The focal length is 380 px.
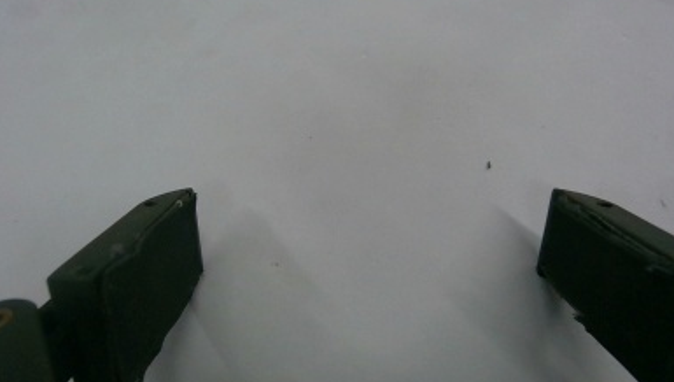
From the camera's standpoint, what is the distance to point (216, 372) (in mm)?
88

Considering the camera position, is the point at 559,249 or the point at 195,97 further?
the point at 195,97

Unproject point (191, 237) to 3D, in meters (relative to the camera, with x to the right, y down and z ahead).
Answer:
(-0.031, 0.010, 0.082)

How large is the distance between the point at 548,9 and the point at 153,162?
151mm

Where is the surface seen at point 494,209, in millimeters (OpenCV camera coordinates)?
(44, 5, 106)

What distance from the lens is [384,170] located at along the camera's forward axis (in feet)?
0.366

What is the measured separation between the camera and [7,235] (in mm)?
103

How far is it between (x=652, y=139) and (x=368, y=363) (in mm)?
109

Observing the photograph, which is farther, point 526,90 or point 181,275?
point 526,90

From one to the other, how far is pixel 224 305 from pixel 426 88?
0.090 m

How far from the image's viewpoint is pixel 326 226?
0.341 feet

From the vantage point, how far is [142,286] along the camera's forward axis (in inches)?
2.57

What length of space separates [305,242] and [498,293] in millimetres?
51

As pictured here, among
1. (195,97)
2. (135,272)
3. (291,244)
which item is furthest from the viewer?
(195,97)

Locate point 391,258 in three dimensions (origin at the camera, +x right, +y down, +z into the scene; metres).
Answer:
(0.014, 0.018, 0.100)

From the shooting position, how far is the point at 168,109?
0.401ft

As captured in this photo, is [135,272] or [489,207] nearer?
[135,272]

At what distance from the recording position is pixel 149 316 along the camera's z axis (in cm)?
6.7

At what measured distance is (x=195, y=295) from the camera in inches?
3.78

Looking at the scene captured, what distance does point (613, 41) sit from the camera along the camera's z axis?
0.134 m

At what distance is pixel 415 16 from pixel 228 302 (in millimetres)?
118

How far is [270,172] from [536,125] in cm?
8.3

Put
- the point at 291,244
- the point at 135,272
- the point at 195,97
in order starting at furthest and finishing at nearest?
the point at 195,97 > the point at 291,244 > the point at 135,272
